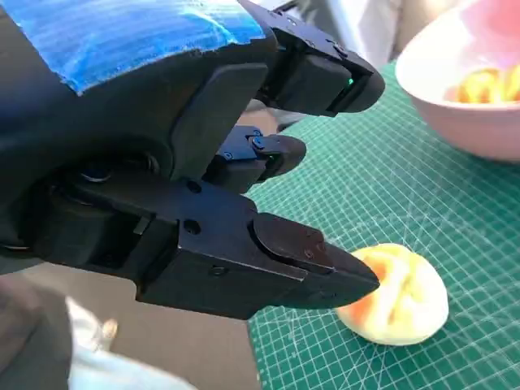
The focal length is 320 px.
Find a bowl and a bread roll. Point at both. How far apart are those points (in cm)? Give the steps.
Bowl: at (475, 36), depth ≈ 31.4 cm
Bread roll: at (403, 313), depth ≈ 19.7 cm
Offset in the image plane ≈ 26.4 cm
Depth offset = 31.4 − 19.7 = 11.7 cm
Total distance = √(offset in the image plane² + depth offset²) = √(26.4² + 11.7²) = 28.9 cm
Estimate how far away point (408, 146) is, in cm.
35.0
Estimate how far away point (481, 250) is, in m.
0.24
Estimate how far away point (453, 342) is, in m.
0.21
